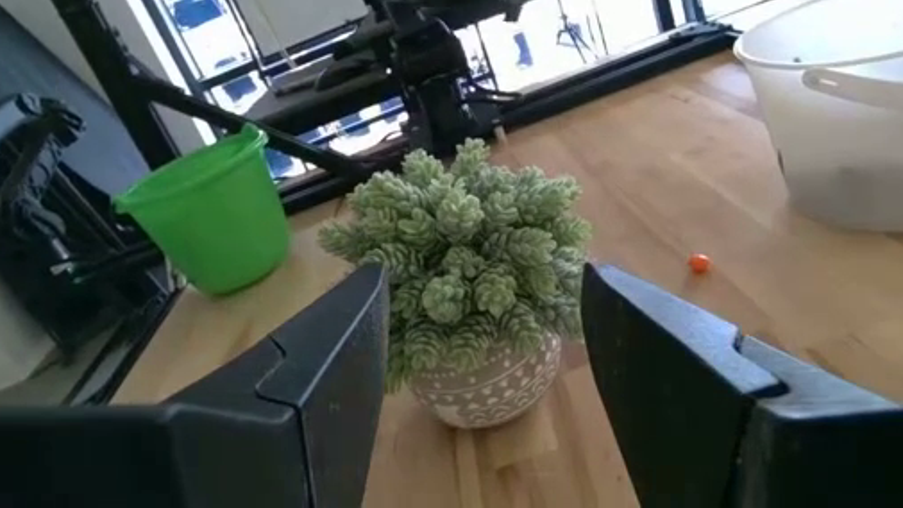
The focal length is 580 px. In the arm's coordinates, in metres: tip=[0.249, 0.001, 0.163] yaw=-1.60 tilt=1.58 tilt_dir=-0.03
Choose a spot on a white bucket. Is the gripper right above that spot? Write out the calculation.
White bucket: at (875, 61)
Where the gripper would land: below the picture
Offset right in the picture ≈ 0.200 m
Offset up in the picture ≈ 0.200 m
Picture right, in the arm's axes = (cos(yaw), sin(yaw)) = (cos(-1.60), sin(-1.60)) = (-0.029, -1.000)
Picture up, in the arm's axes = (-sin(yaw), cos(yaw)) = (1.000, -0.029)
Move = offset right × picture right + offset up × picture up = 0.200 × (-0.029, -1.000) + 0.200 × (1.000, -0.029) = (0.194, -0.206) m
New position = tip + move = (0.249, 0.001) + (0.194, -0.206) = (0.443, -0.205) m
Distance to move = √(0.194² + (-0.206)²) = 0.283 m
Lined up (within 0.02 m)? 0.283 ≥ 0.02, so no
